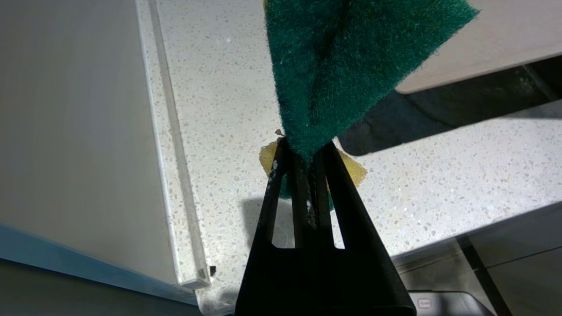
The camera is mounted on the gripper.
**Question:** Less than 990 millimetres from the camera: is that where pixel <153, 30> is? Yes or no?
**Answer:** yes

**Question:** What's the spatial distance between pixel <178, 72> and pixel <449, 170>? Write numbers in words.
**Answer:** three hundred four millimetres

**Question:** What's the camera's distance to pixel <382, 187>? Write numbers in words.
**Answer:** three hundred twenty-two millimetres

**Question:** what's the real distance pixel <270, 135> to pixel <382, 187>
Write numbers in words.
**Answer:** one hundred twenty-three millimetres

**Question:** How far into the scene is pixel <555, 81>, counting from the camera? Write numbers in words.
**Answer:** three hundred ninety-three millimetres

